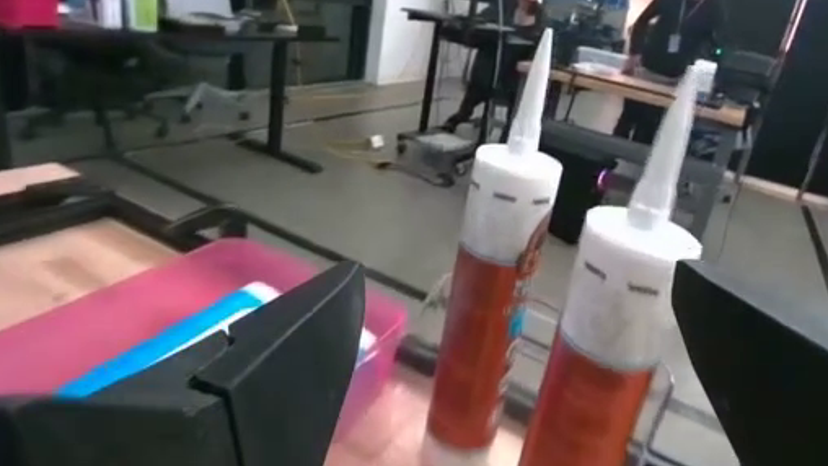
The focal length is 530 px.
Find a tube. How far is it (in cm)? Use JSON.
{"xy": [514, 183], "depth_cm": 28.1}
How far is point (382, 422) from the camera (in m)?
0.393
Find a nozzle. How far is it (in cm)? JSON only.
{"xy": [652, 202], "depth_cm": 22.3}
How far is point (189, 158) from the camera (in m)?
2.978
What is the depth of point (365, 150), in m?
3.630
